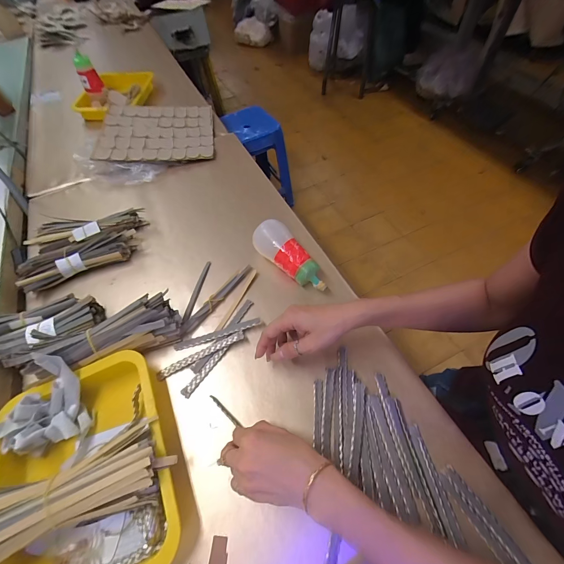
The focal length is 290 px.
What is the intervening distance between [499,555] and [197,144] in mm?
890

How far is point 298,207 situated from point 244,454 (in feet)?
4.600

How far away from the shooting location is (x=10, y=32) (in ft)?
4.070

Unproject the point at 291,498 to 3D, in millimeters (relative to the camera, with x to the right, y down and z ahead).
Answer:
(9, 215, 284)

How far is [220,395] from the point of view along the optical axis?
40.7 cm

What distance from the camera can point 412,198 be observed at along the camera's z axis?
1.573 meters

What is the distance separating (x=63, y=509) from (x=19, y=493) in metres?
0.051

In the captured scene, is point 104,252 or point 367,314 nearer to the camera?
point 367,314

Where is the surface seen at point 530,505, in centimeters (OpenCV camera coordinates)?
(27.5, 24.8, 31.7)

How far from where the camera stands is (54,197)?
0.671 metres

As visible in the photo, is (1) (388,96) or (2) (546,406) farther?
(1) (388,96)

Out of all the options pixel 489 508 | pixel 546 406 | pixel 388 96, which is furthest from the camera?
pixel 388 96

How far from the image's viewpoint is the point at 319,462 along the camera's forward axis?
29.1cm

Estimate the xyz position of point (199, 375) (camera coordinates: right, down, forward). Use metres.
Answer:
(-0.122, 0.137, 0.421)

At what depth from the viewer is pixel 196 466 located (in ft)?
1.204

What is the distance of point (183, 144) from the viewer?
2.397 ft

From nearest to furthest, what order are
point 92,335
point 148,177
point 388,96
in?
point 92,335 → point 148,177 → point 388,96

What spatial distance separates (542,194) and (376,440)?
1709 mm

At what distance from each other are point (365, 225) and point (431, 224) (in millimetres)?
332

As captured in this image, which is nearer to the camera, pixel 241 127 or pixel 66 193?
pixel 66 193

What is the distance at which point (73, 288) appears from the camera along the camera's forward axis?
0.521 meters

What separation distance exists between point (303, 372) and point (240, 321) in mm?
126

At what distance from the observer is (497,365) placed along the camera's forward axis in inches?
9.96
